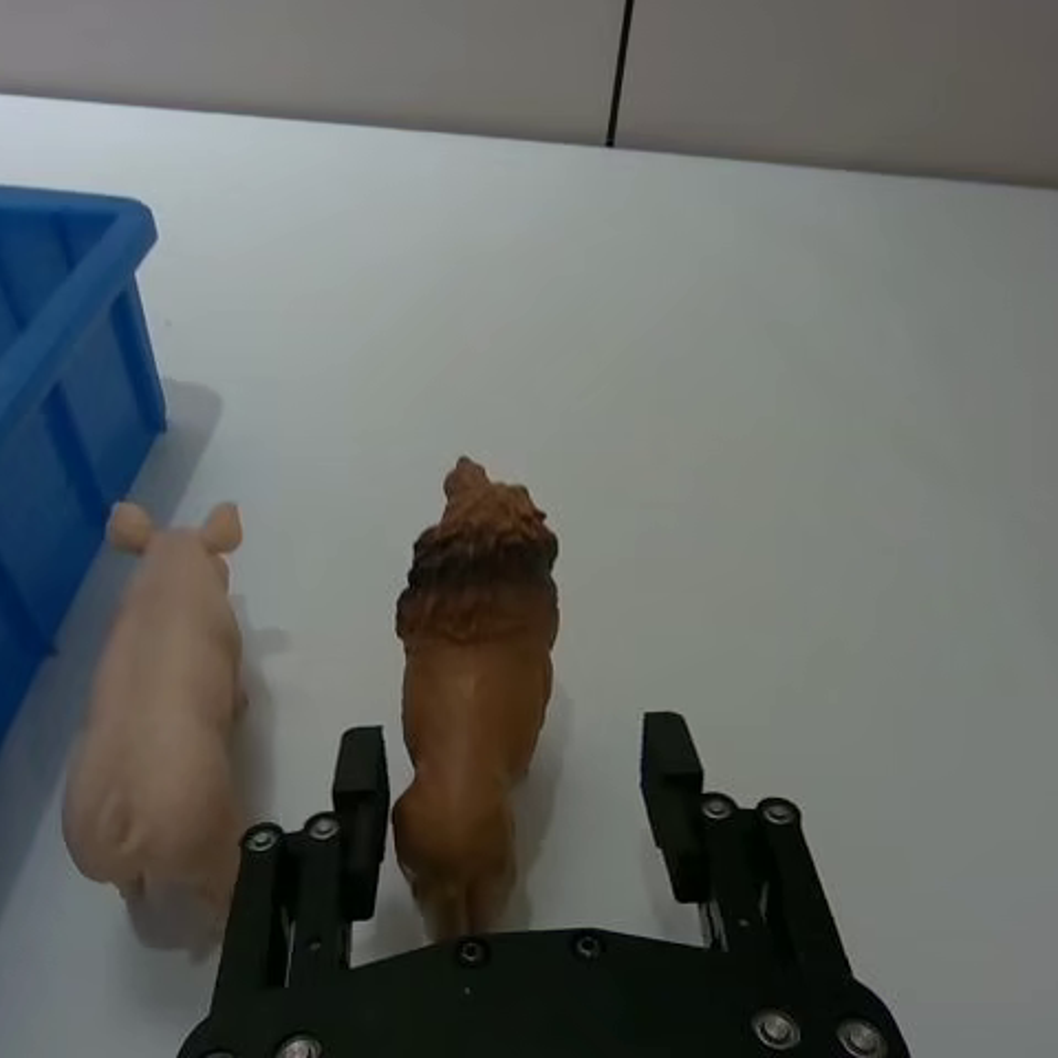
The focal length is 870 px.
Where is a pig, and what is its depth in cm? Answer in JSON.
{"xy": [153, 816], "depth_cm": 14.9}
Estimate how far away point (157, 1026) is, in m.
0.170
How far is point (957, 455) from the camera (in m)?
0.307
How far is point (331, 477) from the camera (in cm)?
28.5
